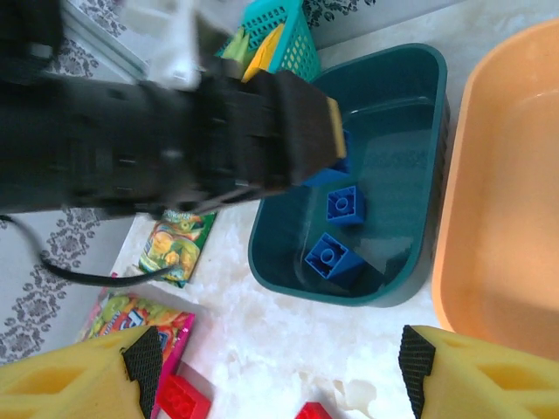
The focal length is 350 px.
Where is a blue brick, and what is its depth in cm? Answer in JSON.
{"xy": [336, 264], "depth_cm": 29.1}
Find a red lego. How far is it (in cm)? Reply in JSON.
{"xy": [179, 399], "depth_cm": 36.8}
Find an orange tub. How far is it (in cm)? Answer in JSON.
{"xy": [495, 274], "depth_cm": 25.0}
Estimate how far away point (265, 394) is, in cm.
33.0
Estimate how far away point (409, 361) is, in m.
0.09
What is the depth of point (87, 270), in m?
0.65
